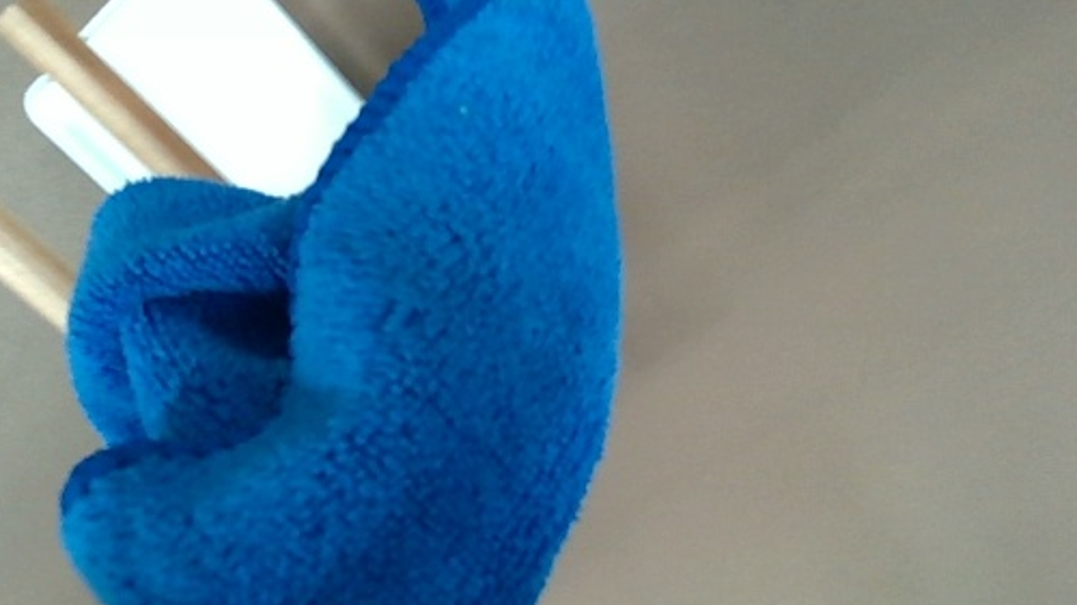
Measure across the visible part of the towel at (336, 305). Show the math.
Real size ≈ 6.9 cm
Opposite edges: (73, 298), (620, 314)
Size in the image = sqrt((620 - 73)^2 + (314 - 298)^2) = 547 px
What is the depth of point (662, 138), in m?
0.34
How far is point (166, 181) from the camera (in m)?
0.12
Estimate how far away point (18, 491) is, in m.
0.43
